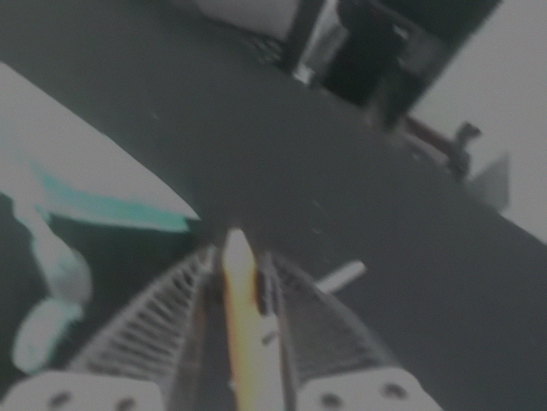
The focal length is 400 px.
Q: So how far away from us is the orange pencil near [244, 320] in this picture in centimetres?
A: 13 cm.
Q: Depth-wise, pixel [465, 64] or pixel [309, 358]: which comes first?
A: Pixel [309, 358].
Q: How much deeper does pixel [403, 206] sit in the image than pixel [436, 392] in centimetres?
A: 11 cm.
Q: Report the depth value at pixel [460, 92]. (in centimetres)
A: 162 cm.
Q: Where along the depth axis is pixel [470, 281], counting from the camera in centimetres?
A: 41 cm.
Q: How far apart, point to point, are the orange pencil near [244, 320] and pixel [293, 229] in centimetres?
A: 25 cm.
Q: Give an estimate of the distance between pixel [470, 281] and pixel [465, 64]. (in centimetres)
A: 142 cm.
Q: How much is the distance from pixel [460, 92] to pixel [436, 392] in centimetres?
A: 156 cm.
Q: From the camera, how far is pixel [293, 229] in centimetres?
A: 38 cm.
